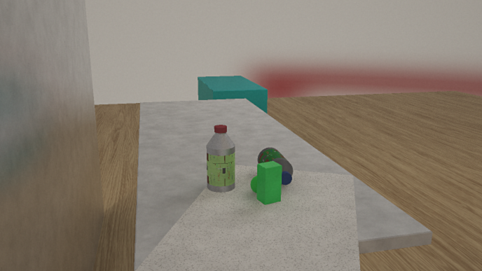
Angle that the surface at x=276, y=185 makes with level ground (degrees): 90
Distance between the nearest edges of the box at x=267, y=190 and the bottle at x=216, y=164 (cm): 7.6
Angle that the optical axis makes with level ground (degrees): 16
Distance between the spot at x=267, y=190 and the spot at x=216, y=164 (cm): 13.7
